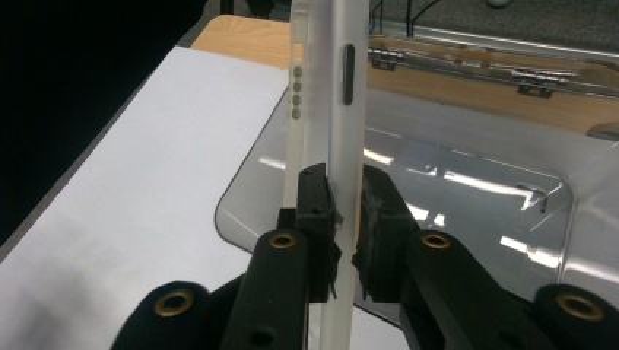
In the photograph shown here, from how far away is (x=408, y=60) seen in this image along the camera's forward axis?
9.25 inches

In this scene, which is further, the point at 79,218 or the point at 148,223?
the point at 79,218

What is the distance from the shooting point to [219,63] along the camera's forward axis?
43.9cm

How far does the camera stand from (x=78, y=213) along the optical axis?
0.39 m

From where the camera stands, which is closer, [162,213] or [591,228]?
[591,228]

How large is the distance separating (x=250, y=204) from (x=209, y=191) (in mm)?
133

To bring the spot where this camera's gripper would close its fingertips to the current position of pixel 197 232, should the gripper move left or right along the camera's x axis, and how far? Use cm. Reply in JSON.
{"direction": "left", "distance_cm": 12.5}

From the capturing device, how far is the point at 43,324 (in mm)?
333

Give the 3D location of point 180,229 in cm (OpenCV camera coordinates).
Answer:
(-13.8, 5.9, 33.9)

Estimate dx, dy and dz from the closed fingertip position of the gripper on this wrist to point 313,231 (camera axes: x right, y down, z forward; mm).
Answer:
(-8, 7, -35)

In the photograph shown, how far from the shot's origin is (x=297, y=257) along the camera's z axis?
0.217ft

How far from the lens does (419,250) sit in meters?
0.07

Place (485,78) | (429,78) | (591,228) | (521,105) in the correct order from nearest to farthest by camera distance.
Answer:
(485,78) → (591,228) → (521,105) → (429,78)

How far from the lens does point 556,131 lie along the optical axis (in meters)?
0.28

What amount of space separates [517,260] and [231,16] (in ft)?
1.67

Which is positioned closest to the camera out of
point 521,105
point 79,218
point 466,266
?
point 466,266

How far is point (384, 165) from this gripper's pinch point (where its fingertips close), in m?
0.21

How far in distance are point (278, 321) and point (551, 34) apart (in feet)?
4.55

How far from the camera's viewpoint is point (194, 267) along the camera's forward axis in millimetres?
315

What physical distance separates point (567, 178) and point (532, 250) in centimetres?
7.0

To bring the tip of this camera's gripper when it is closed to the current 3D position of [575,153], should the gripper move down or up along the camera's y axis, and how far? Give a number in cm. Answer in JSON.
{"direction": "up", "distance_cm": 2.4}

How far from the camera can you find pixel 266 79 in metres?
0.40

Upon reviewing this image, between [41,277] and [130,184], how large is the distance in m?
0.14

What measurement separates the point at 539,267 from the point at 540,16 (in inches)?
48.41

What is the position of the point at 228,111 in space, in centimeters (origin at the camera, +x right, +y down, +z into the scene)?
(-10.0, -7.8, 39.5)

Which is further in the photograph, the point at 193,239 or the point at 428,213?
the point at 193,239

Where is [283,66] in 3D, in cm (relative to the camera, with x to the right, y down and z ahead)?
(-3.3, -14.5, 42.5)
